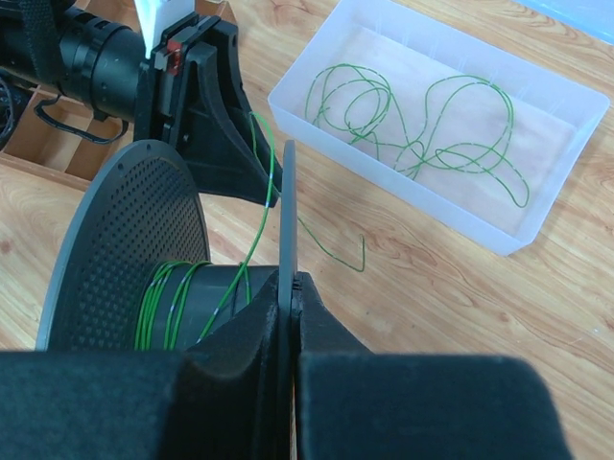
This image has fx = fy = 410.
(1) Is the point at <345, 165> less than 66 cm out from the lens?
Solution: yes
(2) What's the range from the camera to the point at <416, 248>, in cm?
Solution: 42.6 cm.
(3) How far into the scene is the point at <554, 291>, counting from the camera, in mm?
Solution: About 399 mm.
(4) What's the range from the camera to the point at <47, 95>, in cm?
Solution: The depth is 47.8 cm.
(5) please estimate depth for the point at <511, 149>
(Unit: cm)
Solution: The camera is 43.8 cm from the point at <511, 149>.
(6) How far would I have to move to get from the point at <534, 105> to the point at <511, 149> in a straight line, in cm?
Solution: I'd say 5.8 cm.
